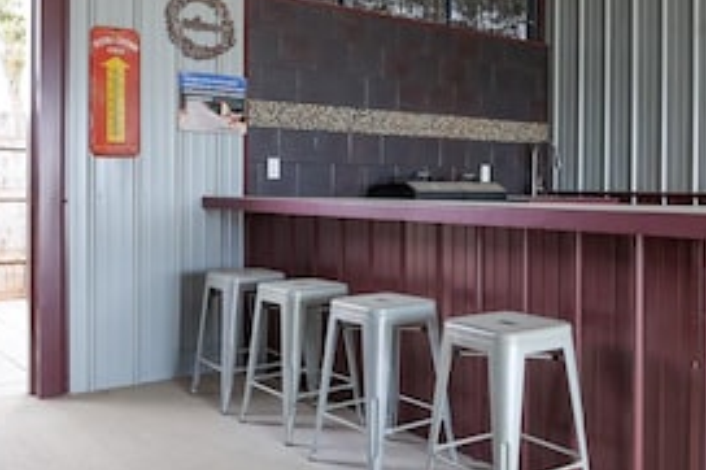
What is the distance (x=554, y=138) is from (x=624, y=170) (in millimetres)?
799

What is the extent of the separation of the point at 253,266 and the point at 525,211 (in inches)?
109

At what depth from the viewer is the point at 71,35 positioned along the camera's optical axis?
4.59 m

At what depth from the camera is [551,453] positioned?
129 inches

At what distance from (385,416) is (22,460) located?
1671mm

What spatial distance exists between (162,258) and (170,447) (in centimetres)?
158

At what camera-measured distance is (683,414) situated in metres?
2.73

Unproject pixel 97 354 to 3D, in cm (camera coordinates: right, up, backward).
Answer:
(-156, -72, -484)

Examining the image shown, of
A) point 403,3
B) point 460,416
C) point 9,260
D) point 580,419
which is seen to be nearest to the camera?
point 580,419

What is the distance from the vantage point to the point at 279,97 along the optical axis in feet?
17.8

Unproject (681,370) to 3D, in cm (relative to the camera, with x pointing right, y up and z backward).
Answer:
(117, -47, -273)

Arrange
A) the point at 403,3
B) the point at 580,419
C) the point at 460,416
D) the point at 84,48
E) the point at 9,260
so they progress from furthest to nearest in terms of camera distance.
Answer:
the point at 9,260 > the point at 403,3 > the point at 84,48 > the point at 460,416 > the point at 580,419

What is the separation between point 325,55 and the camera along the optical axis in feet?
18.5

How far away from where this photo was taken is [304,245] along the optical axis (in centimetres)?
484

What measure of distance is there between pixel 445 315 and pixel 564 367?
828mm

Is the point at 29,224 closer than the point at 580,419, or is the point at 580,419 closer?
the point at 580,419

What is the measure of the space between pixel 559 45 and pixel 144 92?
394 centimetres

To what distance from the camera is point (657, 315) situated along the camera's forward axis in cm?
279

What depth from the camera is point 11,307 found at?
26.4 ft

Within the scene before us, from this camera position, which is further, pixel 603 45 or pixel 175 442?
pixel 603 45

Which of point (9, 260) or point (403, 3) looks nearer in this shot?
point (403, 3)

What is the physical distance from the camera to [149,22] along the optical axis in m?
4.86

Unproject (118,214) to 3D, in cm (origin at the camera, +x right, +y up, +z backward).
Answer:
(-145, 14, -484)
